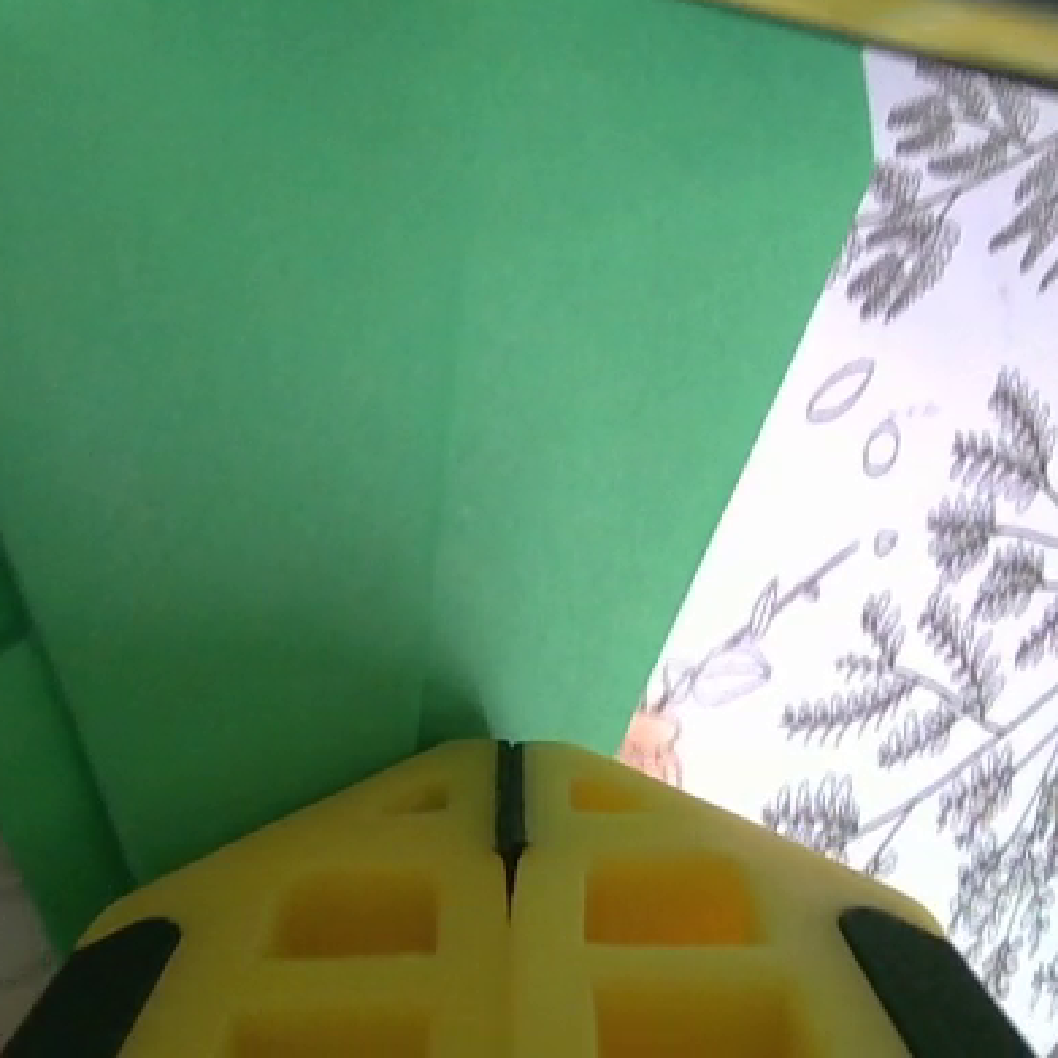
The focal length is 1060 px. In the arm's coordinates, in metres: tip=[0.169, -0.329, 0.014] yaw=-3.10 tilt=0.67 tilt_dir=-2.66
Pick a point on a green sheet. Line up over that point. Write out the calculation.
Green sheet: pixel (361, 253)
Where the gripper would land: (492, 784)
Gap right in the picture: about -0.012 m
Gap up in the picture: about 0.049 m
Picture right, in the arm's axes = (cos(yaw), sin(yaw)) = (cos(-3.10), sin(-3.10)) = (-0.999, -0.042)
Picture up, in the arm's axes = (-sin(yaw), cos(yaw)) = (0.042, -0.999)
Move = gap right * picture right + gap up * picture up = -0.012 * (-0.999, -0.042) + 0.049 * (0.042, -0.999) = (0.014, -0.048) m
Goal = tip + move = (0.169, -0.329) + (0.014, -0.048) = (0.183, -0.377) m
Length of the move = sqrt(0.014^2 + (-0.048)^2) = 0.050 m
Already lined up (within 0.02 m)? 0.050 >= 0.02, so no
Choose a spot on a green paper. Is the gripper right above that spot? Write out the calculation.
Green paper: pixel (1, 718)
Where the gripper would land: (492, 784)
Gap right in the picture: about -0.040 m
Gap up in the picture: about 0.019 m
Picture right, in the arm's axes = (cos(yaw), sin(yaw)) = (cos(-3.10), sin(-3.10)) = (-0.999, -0.042)
Picture up, in the arm's axes = (-sin(yaw), cos(yaw)) = (0.042, -0.999)
Move = gap right * picture right + gap up * picture up = -0.040 * (-0.999, -0.042) + 0.019 * (0.042, -0.999) = (0.041, -0.017) m
Goal = tip + move = (0.169, -0.329) + (0.041, -0.017) = (0.210, -0.346) m
Length of the move = sqrt(0.041^2 + (-0.017)^2) = 0.044 m
Lined up (within 0.02 m)? 0.044 >= 0.02, so no
